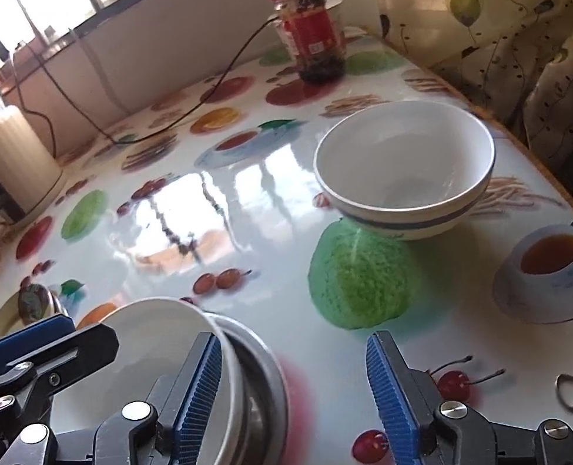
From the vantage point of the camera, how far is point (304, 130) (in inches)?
14.67

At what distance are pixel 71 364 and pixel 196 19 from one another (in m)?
0.627

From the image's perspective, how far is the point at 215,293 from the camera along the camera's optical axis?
0.845 feet

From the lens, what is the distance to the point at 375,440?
154mm

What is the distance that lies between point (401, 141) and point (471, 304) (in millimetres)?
118

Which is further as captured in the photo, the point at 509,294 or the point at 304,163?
the point at 304,163

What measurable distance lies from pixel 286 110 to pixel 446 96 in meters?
0.187

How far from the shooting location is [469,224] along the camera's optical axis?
0.223m

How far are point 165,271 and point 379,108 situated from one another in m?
0.213

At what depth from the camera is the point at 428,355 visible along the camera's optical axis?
0.176 meters

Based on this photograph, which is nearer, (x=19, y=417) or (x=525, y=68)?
(x=19, y=417)

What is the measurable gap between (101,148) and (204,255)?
43.9 centimetres

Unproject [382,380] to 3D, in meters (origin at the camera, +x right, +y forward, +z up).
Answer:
(0.027, 0.094, -0.042)

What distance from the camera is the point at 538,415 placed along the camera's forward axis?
129 mm

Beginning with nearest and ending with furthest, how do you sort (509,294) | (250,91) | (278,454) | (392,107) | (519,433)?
1. (519,433)
2. (278,454)
3. (509,294)
4. (392,107)
5. (250,91)

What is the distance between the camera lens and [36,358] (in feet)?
0.350

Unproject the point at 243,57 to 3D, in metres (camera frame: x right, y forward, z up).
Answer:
(-0.081, 0.618, 0.328)

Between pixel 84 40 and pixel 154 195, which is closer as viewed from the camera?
pixel 154 195

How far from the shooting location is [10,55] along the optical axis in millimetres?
520

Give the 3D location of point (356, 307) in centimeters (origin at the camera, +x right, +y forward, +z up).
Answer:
(4.2, 21.2, -4.5)

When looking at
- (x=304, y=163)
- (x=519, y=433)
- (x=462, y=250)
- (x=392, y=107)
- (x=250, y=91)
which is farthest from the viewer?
(x=250, y=91)

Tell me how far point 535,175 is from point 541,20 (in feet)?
1.152

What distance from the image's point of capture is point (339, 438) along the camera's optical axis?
0.530 ft
